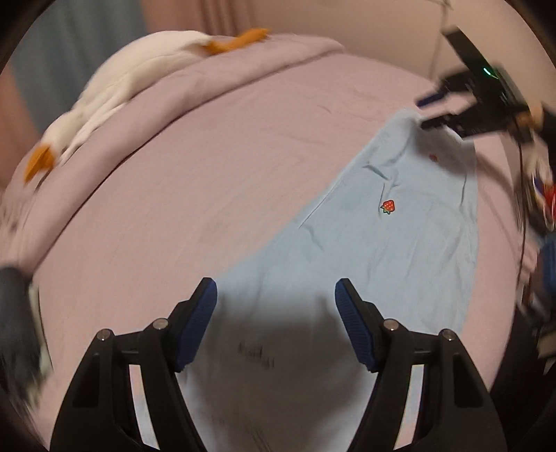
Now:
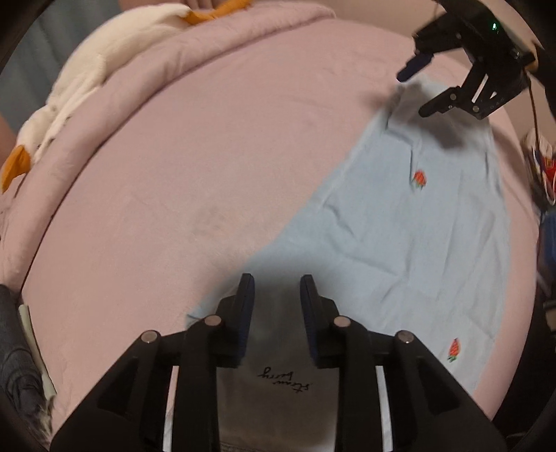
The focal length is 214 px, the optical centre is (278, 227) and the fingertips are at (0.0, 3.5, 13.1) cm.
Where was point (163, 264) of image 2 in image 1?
[171, 264]
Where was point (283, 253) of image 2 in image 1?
[264, 262]
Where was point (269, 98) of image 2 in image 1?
[272, 134]
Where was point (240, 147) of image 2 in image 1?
[243, 175]
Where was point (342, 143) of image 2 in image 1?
[325, 176]
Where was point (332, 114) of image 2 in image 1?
[321, 151]
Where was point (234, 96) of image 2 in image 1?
[244, 130]
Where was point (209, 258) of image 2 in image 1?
[208, 262]
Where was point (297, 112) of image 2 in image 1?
[293, 148]
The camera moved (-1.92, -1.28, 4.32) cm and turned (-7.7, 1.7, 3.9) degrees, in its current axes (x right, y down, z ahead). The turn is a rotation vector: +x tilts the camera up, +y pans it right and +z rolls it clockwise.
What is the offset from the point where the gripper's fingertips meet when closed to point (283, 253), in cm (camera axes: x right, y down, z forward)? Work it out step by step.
Match in image 1: (264, 262)
Lens distortion: small
Corrected for the turn = (264, 262) rotated by (7.7, -1.7, -3.9) degrees = (259, 234)
Shift in x = 259 - 283 = -24 px
Pixels from centre = 259 - 278 = -19 px
Depth = (focal length · move right - pixels from centre · move ahead) / shift = (214 · (-1.92) - (-19) · 4.32) / (-24) = (-410.88 - (-82.08)) / (-24) = -328.8 / (-24) = 13.7 cm
Right of the camera = (x - centre x) · depth / focal length = (283 - 278) · 13.7 / 214 = 0.3 cm
Down from the camera = (y - centre y) · depth / focal length = (253 - 227) · 13.7 / 214 = 1.7 cm
From the fingertips = (right, down, depth) - fingertips = (0.3, 1.7, 13.7) - (0.0, 3.5, 13.1) = (0.3, -1.8, 0.6) cm
Is that point where the fingertips would close? maybe
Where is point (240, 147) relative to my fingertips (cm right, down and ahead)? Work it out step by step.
Match in image 1: (243, 175)
Lens distortion: small
Corrected for the turn = (243, 175) rotated by (7.7, -1.7, -3.9) degrees = (230, 146)
Shift in x = 230 - 240 = -10 px
Pixels from centre = 230 - 278 = -48 px
Depth = (focal length · move right - pixels from centre · move ahead) / shift = (214 · (-1.92) - (-48) · 4.32) / (-10) = (-410.88 - (-207.36)) / (-10) = -203.52 / (-10) = 20.4 cm
Right of the camera ≈ -3.9 cm
Down from the camera ≈ -8.1 cm
From the fingertips = (right, down, depth) - fingertips = (-3.9, -8.1, 20.4) - (0.0, 3.5, 13.1) = (-3.9, -11.6, 7.3) cm
Is that point where the fingertips would close? no
